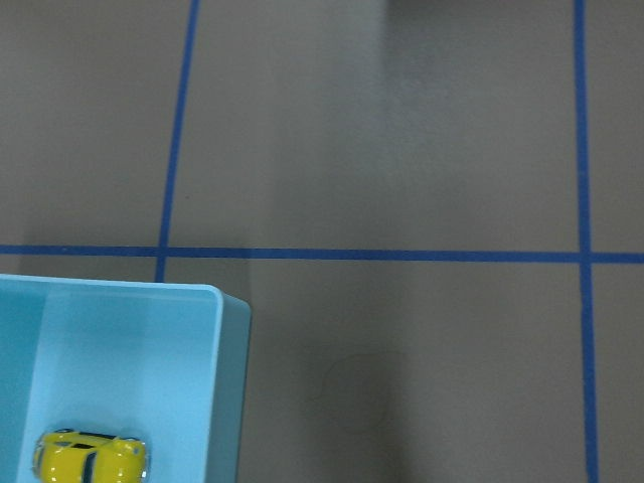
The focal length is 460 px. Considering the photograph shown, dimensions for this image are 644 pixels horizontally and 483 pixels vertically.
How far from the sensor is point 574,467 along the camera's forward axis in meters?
0.380

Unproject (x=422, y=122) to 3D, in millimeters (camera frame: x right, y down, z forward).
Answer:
(95, -112, 441)

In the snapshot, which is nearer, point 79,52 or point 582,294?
point 582,294

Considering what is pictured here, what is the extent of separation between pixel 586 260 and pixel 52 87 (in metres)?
0.567

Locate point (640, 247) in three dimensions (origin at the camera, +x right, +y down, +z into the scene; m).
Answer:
(0.273, 0.006, 0.397)

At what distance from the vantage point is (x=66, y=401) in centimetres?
44.7

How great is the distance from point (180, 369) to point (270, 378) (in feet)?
0.280

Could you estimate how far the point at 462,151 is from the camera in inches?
16.98

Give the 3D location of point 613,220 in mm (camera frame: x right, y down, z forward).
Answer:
(253, -16, 403)

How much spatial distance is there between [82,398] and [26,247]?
0.557 feet

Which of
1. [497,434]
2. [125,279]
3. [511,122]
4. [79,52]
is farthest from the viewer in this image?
[79,52]

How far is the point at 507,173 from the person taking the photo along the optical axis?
42.2 cm

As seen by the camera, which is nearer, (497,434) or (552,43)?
(497,434)

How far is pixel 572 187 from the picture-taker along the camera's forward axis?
41.2 centimetres

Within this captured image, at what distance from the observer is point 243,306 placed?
16.13 inches

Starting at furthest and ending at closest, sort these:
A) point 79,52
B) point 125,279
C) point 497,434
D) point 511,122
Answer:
point 79,52 > point 125,279 > point 511,122 > point 497,434

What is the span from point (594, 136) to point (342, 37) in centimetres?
25.4

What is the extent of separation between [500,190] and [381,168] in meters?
0.109

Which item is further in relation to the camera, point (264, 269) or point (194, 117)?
point (194, 117)

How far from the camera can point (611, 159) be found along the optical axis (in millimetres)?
411

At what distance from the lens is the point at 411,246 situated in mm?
425

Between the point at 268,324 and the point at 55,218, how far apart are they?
10.00 inches

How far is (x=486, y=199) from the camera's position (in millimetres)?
421
